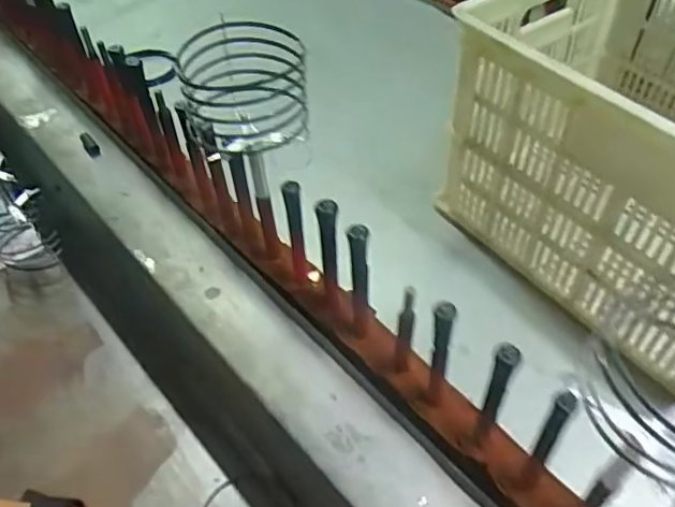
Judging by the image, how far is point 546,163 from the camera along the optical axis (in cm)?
64.0

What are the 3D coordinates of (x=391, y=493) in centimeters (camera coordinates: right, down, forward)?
(5.0, 22.3, 57.0)

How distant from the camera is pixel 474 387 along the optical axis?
0.669 metres

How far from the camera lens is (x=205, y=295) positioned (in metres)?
0.739

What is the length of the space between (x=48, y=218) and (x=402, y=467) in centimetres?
72.6

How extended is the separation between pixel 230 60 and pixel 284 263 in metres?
0.238

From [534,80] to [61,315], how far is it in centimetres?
76.0

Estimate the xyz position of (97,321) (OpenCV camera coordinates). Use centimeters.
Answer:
(-36.1, 10.2, 93.2)

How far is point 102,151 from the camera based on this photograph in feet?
3.068

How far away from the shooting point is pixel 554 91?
1.952 feet

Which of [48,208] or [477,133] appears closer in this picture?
[477,133]

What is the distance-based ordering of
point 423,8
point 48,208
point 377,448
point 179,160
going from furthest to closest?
point 423,8
point 48,208
point 179,160
point 377,448

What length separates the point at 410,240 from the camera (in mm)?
857

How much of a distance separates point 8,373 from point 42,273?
19.6 cm

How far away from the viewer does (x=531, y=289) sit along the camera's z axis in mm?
736

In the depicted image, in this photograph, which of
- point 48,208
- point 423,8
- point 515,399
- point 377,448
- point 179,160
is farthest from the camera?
point 423,8

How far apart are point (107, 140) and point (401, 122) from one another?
0.932 meters

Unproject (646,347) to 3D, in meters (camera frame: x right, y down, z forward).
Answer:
(0.324, 0.098, 0.637)

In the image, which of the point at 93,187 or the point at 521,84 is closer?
the point at 521,84

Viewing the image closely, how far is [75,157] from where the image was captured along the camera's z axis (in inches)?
37.29

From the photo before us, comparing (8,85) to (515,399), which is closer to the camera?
(515,399)

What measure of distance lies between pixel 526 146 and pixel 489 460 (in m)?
0.323

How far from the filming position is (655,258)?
0.579 m
